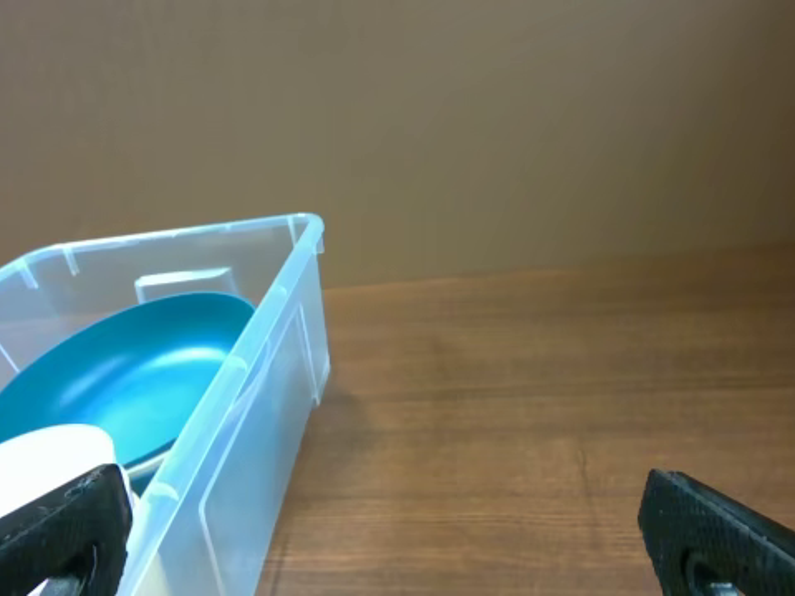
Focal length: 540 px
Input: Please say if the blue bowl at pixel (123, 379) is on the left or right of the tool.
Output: left
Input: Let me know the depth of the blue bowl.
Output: about 0.440 meters
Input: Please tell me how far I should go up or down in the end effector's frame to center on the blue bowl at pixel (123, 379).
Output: down by 0.174 meters
